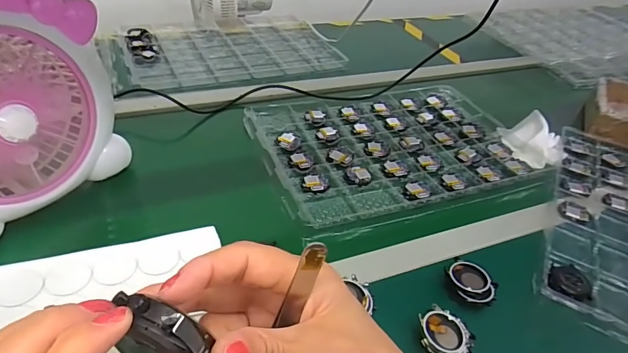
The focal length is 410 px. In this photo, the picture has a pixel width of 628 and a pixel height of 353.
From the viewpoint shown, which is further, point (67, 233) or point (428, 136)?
point (428, 136)

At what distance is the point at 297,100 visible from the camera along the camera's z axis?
781 mm

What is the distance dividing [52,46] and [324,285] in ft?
1.47

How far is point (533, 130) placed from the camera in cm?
72.5

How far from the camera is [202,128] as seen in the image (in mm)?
715

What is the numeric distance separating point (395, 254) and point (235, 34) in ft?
2.30

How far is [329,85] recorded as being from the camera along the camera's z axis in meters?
0.84

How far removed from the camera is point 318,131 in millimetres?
710

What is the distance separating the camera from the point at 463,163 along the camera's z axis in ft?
2.22

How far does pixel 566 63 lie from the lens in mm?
989

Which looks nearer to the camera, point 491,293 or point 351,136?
point 491,293

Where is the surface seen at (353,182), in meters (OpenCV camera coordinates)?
(0.059, 0.010, 0.612)

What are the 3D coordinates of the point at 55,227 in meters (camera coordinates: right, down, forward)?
(-0.345, 0.069, 0.541)

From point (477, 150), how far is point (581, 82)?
17.48 inches

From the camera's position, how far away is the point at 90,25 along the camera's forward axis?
491mm

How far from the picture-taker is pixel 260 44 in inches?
37.49

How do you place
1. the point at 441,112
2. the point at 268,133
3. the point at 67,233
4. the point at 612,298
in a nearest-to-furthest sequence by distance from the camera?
the point at 612,298
the point at 67,233
the point at 268,133
the point at 441,112

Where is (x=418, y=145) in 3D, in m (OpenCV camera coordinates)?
(0.177, -0.051, 0.705)

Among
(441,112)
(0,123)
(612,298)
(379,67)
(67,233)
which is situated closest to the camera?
(0,123)

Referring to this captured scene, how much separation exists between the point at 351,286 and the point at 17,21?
17.29 inches

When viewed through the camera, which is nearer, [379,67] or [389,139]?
[389,139]

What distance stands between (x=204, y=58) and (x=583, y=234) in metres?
0.75

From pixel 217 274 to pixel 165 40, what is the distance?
878 millimetres
